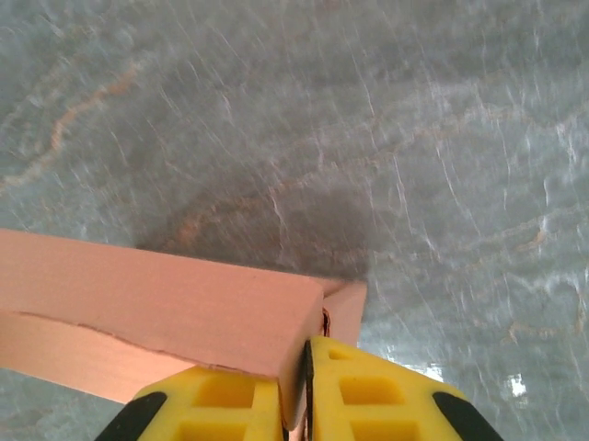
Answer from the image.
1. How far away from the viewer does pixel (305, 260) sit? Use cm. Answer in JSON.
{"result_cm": 21.0}
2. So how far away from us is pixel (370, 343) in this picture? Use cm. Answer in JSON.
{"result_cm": 20.9}
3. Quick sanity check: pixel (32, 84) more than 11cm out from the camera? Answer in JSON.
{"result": true}
